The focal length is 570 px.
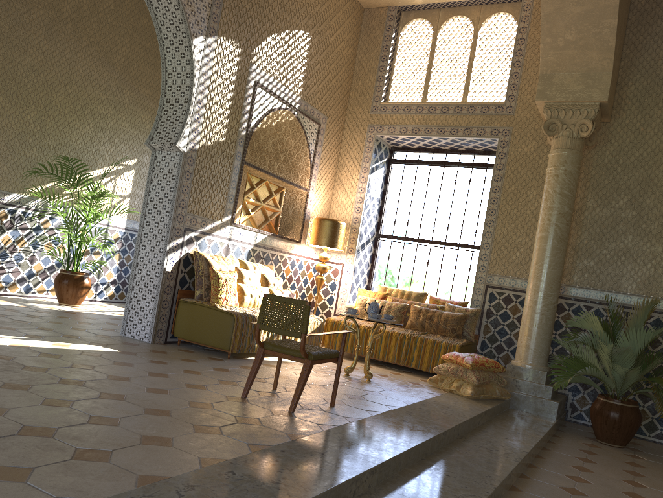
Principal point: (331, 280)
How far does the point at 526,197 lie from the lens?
11.5 meters

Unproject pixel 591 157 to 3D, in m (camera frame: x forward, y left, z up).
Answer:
(10.98, -4.98, 2.36)

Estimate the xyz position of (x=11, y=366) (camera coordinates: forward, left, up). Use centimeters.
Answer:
(605, 338, -90)

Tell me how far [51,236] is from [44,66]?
3.66m

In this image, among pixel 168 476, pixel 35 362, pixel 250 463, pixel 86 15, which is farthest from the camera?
pixel 86 15

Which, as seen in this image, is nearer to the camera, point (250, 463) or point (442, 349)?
point (250, 463)

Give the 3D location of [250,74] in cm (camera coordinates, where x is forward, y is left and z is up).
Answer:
(1034, 145, 371)

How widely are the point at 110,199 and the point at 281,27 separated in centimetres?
599

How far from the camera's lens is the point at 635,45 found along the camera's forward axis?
10.8 meters

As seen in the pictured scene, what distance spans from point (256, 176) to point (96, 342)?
461 cm

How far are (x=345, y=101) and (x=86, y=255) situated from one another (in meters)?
7.21

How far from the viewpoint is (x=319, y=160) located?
12.8 m

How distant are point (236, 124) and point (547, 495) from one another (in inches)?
301

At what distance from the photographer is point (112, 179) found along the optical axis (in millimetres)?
14191

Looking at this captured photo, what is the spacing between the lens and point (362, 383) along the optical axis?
8.85m

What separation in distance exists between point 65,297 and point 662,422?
39.1 ft

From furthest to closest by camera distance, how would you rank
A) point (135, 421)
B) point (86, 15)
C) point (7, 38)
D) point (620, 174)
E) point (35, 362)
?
point (86, 15), point (7, 38), point (620, 174), point (35, 362), point (135, 421)

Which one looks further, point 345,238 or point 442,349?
point 345,238

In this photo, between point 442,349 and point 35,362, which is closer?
point 35,362

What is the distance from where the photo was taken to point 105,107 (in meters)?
13.7

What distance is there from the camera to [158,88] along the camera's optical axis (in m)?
15.0

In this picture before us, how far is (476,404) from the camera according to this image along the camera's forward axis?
8689 millimetres

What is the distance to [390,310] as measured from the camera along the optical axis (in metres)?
11.8
